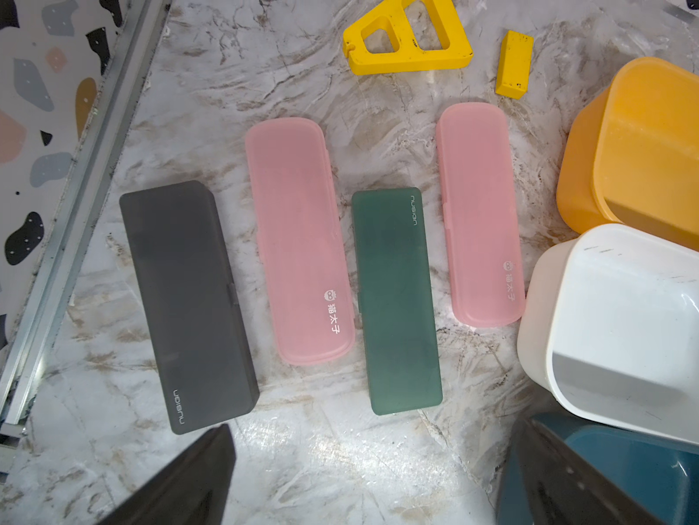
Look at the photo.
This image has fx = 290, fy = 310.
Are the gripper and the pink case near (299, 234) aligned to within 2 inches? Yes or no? No
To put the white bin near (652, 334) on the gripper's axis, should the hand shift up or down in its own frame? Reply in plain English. To aim directly at the white bin near (652, 334), the end effector must shift, in its own frame, down.
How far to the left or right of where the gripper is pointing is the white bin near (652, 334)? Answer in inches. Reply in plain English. For the fingers to line up with the white bin, the hand should shift 12.5 inches right.
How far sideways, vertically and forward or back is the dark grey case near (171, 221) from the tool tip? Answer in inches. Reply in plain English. The displacement from the fingertips to the dark grey case near (171, 221) in the end-effector frame is 6.8 inches left, 0.4 inches up and 7.1 inches forward.
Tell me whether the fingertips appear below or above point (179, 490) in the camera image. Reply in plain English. The fingertips appear above point (179, 490) in the camera image.
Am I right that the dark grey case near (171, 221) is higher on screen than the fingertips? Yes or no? Yes.
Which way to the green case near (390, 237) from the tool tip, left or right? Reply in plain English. To line up with the green case near (390, 237), the gripper must shift right.
